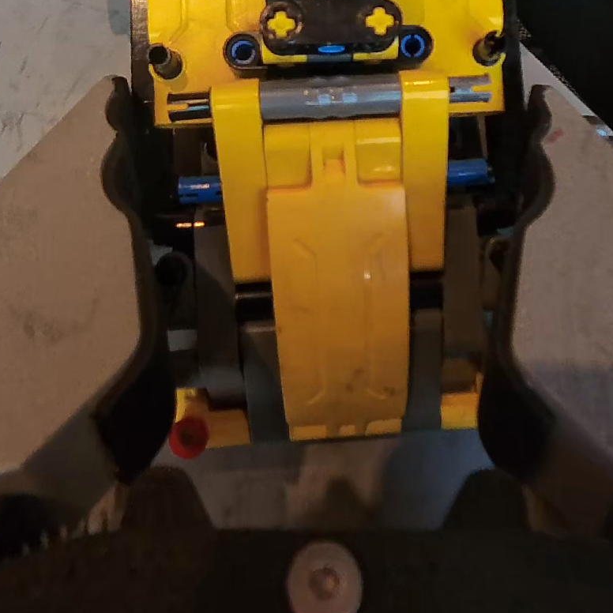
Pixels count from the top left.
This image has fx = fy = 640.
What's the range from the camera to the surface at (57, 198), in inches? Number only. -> 3.8
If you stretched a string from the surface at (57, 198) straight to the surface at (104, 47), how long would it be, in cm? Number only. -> 9.1
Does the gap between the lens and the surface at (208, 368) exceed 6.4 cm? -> yes
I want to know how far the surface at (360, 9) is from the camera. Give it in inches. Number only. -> 3.8
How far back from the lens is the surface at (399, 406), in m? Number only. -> 0.129
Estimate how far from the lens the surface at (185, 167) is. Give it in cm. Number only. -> 12.5
